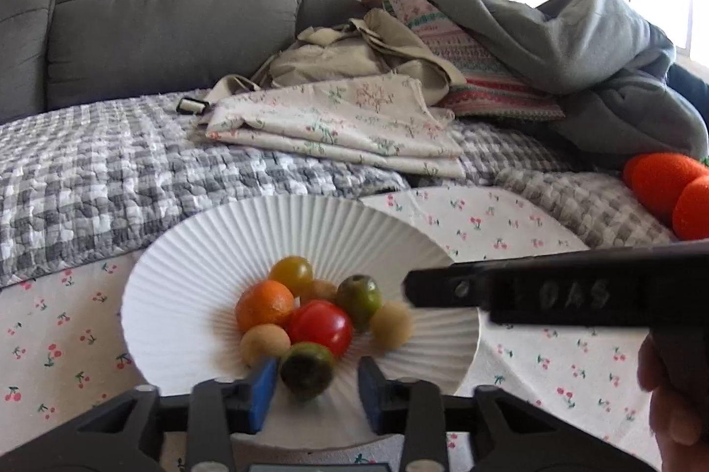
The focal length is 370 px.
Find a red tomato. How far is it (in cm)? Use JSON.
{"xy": [322, 323], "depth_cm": 20.1}
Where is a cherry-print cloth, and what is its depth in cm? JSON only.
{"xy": [22, 358], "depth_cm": 18.9}
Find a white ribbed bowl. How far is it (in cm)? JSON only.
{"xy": [183, 290], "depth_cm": 22.4}
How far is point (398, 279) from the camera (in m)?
0.254
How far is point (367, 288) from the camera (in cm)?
21.6
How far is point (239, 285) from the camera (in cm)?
25.0
